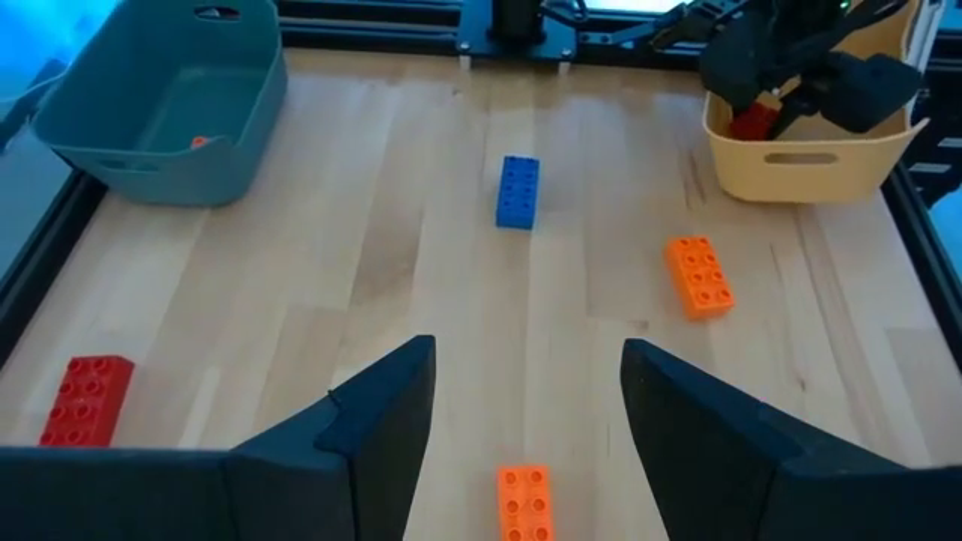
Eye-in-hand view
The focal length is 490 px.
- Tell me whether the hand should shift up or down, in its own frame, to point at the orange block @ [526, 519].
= down
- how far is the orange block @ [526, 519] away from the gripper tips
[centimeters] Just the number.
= 22.6
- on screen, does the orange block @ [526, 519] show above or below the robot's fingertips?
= below
